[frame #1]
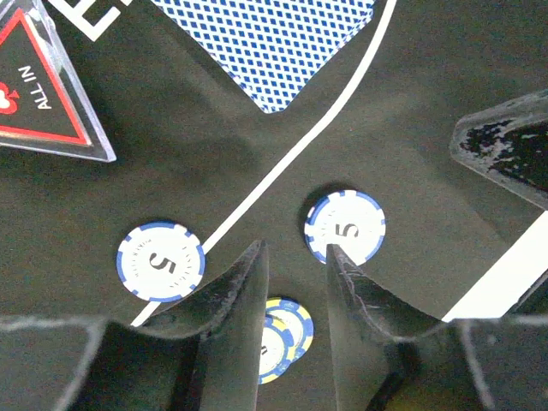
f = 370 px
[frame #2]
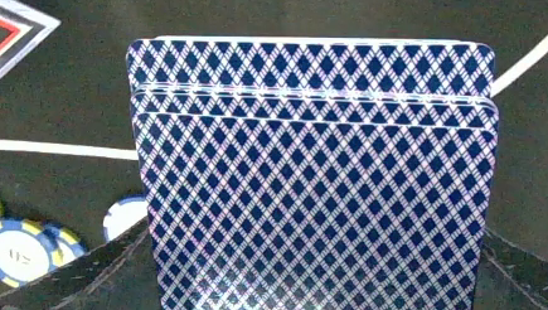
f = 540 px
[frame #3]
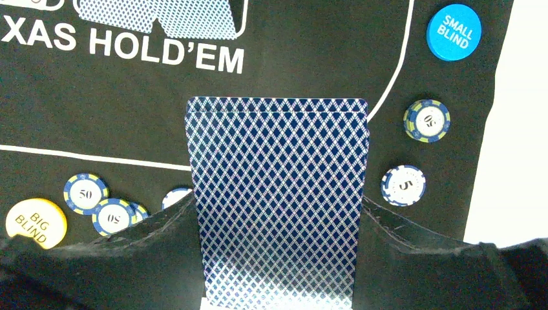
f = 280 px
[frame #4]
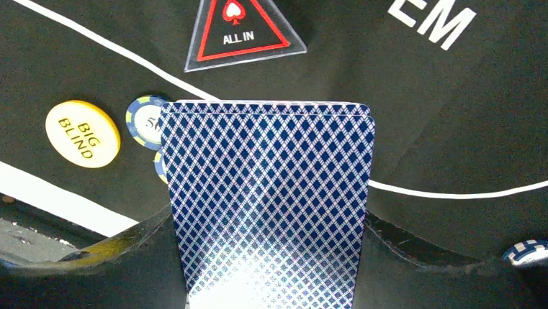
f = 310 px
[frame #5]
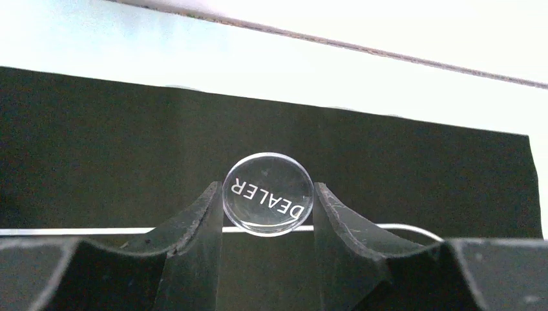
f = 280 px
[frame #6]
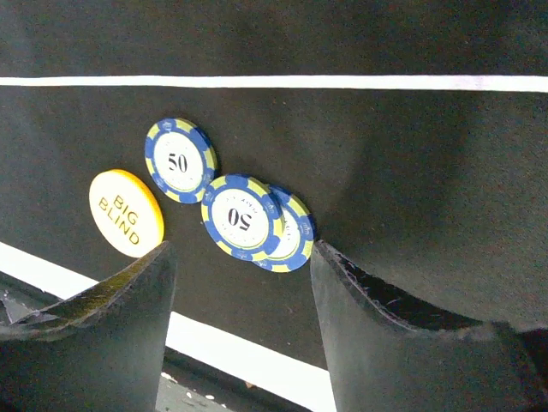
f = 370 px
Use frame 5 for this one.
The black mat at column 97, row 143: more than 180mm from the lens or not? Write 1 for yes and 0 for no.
1
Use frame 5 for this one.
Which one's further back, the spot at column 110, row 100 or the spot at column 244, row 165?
the spot at column 110, row 100
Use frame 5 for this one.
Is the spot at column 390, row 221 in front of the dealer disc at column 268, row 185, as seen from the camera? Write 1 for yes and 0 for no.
0
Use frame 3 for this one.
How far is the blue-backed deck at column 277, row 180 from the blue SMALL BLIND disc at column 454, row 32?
260mm
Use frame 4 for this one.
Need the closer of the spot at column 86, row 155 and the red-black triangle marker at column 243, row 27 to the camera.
the red-black triangle marker at column 243, row 27
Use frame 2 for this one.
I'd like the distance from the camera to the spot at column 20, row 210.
263mm
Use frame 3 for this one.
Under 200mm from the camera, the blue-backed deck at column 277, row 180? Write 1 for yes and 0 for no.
1
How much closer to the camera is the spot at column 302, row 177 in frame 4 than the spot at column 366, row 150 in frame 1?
87mm
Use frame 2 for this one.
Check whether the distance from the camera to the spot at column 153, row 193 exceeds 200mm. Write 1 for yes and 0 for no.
0
